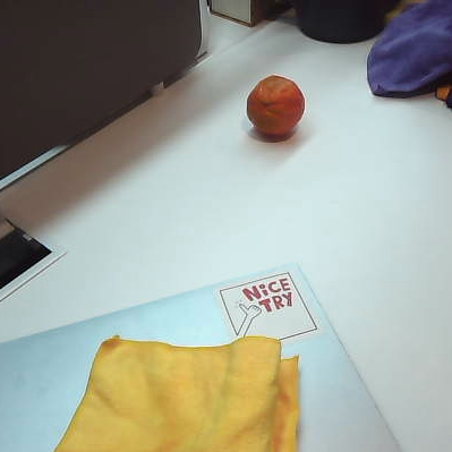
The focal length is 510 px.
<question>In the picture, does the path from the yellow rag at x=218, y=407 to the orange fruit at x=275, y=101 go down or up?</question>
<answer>up</answer>
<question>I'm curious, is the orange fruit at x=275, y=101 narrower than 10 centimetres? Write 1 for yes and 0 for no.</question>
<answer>1</answer>
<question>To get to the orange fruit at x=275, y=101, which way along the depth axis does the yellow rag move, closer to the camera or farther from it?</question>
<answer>farther</answer>
